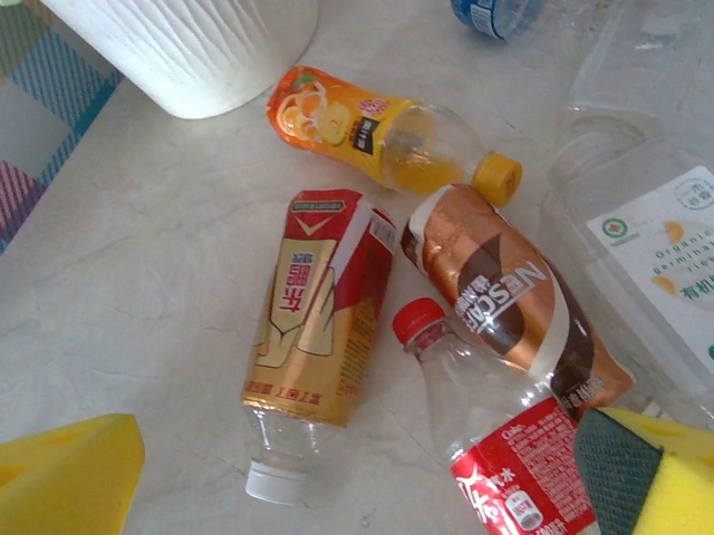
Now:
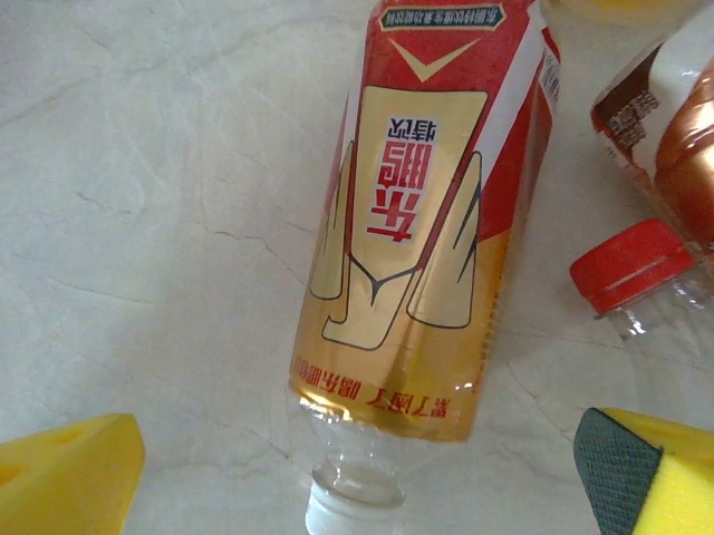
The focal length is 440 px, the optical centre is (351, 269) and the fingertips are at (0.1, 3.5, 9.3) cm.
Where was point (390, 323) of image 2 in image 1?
[287, 353]
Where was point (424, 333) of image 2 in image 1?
[305, 357]
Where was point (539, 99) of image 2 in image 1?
[372, 242]
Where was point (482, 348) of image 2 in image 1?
[341, 369]
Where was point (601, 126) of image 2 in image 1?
[405, 253]
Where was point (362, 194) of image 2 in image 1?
[278, 290]
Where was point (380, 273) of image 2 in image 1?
[284, 328]
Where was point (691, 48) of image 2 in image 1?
[420, 217]
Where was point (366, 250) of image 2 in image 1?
[278, 317]
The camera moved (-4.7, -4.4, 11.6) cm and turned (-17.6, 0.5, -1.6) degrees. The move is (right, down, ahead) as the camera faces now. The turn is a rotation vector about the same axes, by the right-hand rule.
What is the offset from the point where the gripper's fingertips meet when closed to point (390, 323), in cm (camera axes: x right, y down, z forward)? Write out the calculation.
In image 1: (287, 353)
Lens distortion: small
With the camera's turn undone = (287, 353) rotated by (17.6, -0.5, 1.6) degrees = (283, 215)
Shift in y = 215 - 323 = -108 px
Pixels from centre = 215 - 269 = -54 px
Depth = (focal length * move down - pixels from centre * move ahead) / shift = (440 * (-4.4) - (-54) * 11.6) / (-108) = (-1936 - (-626.4)) / (-108) = -1309.6 / (-108) = 12.1 cm
Right of the camera = (x - centre x) * depth / focal length = (390 - 351) * 12.1 / 440 = 1.1 cm
Down from the camera = (y - centre y) * depth / focal length = (323 - 269) * 12.1 / 440 = 1.5 cm
From the fingertips = (right, down, depth) - fingertips = (1.1, 1.5, 12.1) - (0.1, 3.5, 9.3) = (1.0, -2.0, 2.8) cm
Between the fingers? no
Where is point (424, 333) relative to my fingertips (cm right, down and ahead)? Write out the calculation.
In image 1: (305, 357)
Lens distortion: small
With the camera's turn undone = (305, 357) rotated by (17.6, -0.5, 1.6) degrees = (301, 219)
Shift in x = 301 - 424 = -123 px
Pixels from centre = 301 - 351 = -50 px
Depth = (focal length * move right - pixels from centre * move ahead) / shift = (440 * (-4.7) - (-50) * 11.6) / (-123) = (-2068 - (-580)) / (-123) = -1488 / (-123) = 12.1 cm
Right of the camera = (x - centre x) * depth / focal length = (424 - 351) * 12.1 / 440 = 2.0 cm
Down from the camera = (y - centre y) * depth / focal length = (333 - 269) * 12.1 / 440 = 1.8 cm
From the fingertips = (right, down, depth) - fingertips = (2.0, 1.8, 12.1) - (0.1, 3.5, 9.3) = (1.9, -1.7, 2.8) cm
Between the fingers? no
